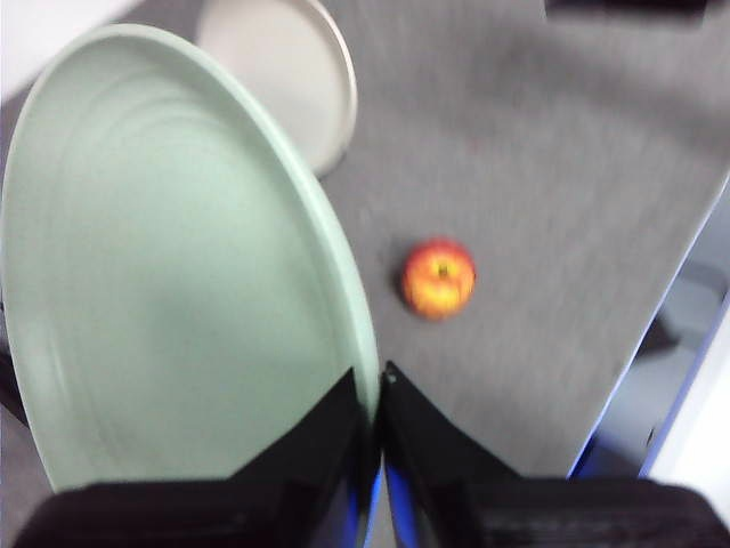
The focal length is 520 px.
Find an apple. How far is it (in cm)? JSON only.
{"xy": [439, 273], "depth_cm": 47.7}
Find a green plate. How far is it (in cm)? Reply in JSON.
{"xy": [186, 307], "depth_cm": 17.8}
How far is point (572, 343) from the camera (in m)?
0.49
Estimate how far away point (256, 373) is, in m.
0.16
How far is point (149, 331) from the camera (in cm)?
19.4
